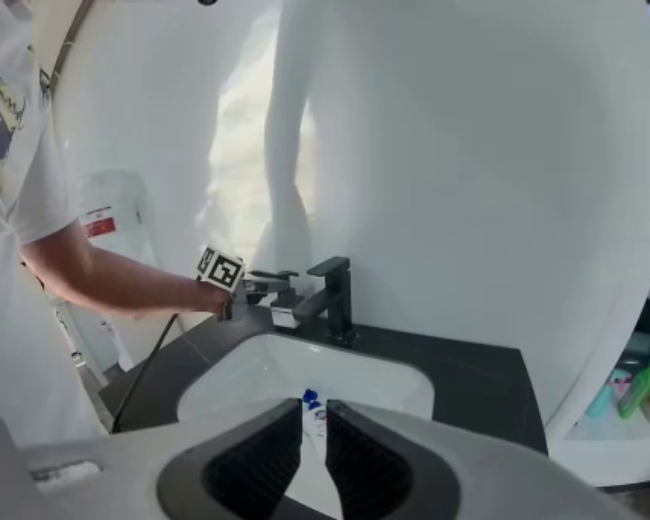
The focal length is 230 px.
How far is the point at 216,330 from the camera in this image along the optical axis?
563mm

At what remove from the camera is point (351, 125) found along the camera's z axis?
1.394 feet

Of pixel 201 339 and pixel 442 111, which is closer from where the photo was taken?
pixel 442 111

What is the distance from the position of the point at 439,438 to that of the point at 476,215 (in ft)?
1.383

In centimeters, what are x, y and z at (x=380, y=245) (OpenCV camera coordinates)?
(11.6, -3.1, 47.5)

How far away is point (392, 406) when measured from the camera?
402 mm

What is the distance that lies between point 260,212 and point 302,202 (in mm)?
129

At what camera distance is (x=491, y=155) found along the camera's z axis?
33.9 centimetres

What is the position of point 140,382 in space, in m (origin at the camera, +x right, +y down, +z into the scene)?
(-0.403, 0.259, 0.372)

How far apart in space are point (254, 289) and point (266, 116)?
0.402 metres

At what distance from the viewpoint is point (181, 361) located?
1.463 ft

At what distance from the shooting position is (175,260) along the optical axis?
819mm

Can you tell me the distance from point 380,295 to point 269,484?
1.524 ft

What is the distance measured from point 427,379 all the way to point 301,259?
0.386 metres

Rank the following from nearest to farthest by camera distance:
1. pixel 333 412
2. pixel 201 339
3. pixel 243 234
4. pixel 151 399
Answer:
1. pixel 333 412
2. pixel 151 399
3. pixel 201 339
4. pixel 243 234

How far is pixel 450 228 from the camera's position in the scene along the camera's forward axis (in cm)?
40.6

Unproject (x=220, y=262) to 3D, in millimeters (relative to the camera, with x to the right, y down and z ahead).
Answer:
(-202, 2, 423)

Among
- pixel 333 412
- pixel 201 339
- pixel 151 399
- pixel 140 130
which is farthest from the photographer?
pixel 140 130

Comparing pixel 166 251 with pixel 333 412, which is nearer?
pixel 333 412

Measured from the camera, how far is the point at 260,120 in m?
0.499

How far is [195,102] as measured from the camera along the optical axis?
557 mm

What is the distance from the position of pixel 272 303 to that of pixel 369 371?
0.281 meters

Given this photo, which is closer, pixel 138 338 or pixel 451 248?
pixel 451 248
